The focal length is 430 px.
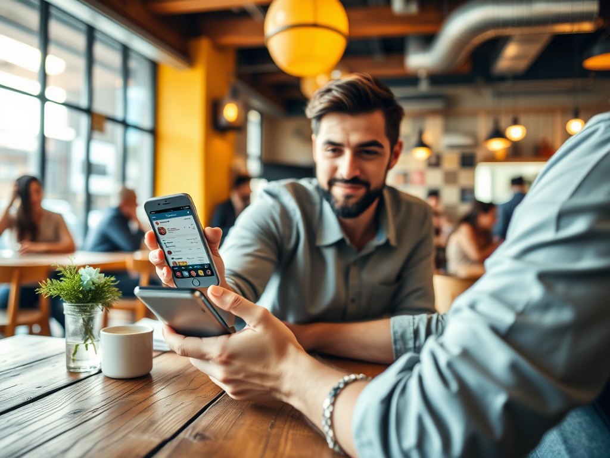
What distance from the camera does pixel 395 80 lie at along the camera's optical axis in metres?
8.23

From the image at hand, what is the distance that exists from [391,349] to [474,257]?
318cm

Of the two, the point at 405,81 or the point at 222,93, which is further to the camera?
the point at 405,81

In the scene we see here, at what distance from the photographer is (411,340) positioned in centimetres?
111

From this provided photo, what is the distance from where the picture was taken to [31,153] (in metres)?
4.08

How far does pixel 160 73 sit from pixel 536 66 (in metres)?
6.13

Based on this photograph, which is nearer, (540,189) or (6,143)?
(540,189)

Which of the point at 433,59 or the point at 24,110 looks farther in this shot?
the point at 433,59

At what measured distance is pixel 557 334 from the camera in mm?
515

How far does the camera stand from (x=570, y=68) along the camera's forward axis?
7.22 m

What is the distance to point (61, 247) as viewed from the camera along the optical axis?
3.55 metres

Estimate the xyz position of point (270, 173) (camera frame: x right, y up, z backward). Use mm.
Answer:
(-428, 677, -5297)

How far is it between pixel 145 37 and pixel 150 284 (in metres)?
2.73

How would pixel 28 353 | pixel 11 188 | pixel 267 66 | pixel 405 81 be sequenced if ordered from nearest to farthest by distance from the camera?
pixel 28 353 < pixel 11 188 < pixel 267 66 < pixel 405 81

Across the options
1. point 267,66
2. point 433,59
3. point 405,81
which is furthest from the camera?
point 405,81

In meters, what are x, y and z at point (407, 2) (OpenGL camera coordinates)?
(1.08, 2.39, -4.57)

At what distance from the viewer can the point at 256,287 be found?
50.9 inches

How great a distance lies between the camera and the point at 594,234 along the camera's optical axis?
1.72 feet

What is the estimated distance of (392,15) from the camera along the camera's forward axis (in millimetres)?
5086

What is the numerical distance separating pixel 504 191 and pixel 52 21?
7.90m

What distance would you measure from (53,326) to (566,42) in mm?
8363

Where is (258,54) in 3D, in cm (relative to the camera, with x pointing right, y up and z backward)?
(-77, 290, -718)

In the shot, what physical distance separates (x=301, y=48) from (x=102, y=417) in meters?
1.96
